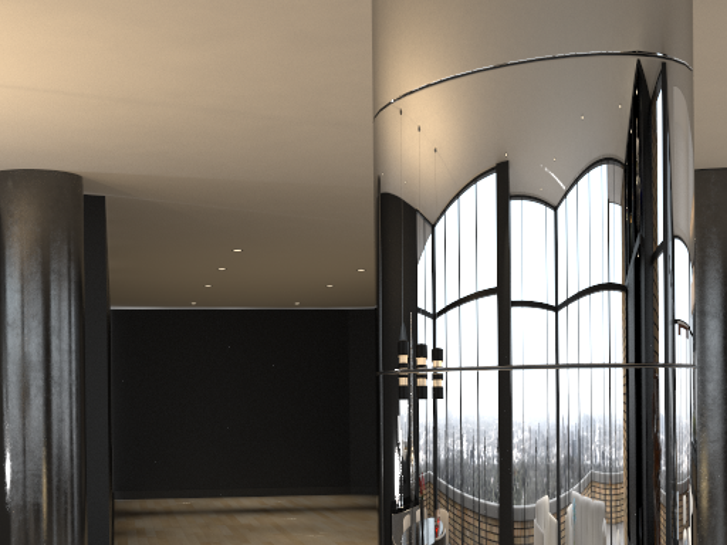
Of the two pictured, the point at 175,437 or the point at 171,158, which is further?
the point at 175,437

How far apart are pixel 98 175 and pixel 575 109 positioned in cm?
523

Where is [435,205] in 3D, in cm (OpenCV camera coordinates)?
(15, -14, 264)

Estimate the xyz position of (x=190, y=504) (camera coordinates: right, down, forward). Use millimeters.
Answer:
(-2330, 3130, 16643)

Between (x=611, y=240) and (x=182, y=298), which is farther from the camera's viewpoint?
(x=182, y=298)

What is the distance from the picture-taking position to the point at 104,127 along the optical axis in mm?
6046

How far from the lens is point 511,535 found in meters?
2.43

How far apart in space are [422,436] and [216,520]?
1225 cm

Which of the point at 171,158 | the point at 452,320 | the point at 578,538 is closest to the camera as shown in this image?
the point at 578,538

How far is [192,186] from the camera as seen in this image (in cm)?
776

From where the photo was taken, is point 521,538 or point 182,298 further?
point 182,298

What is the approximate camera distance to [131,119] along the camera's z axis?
19.4ft

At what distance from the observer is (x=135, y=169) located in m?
7.16

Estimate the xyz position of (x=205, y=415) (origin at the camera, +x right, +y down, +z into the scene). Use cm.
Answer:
(-228, 205, 1789)

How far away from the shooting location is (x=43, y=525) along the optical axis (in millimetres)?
6881

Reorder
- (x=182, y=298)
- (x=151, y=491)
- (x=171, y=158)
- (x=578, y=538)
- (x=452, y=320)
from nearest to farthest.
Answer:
1. (x=578, y=538)
2. (x=452, y=320)
3. (x=171, y=158)
4. (x=182, y=298)
5. (x=151, y=491)

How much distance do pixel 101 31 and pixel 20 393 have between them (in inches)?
119

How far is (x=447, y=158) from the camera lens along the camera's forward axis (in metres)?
2.61

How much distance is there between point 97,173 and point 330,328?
36.9 feet

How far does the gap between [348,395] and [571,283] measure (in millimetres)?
16015

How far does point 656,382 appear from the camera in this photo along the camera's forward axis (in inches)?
95.3

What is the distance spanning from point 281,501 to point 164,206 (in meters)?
9.23

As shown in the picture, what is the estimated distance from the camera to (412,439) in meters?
2.66
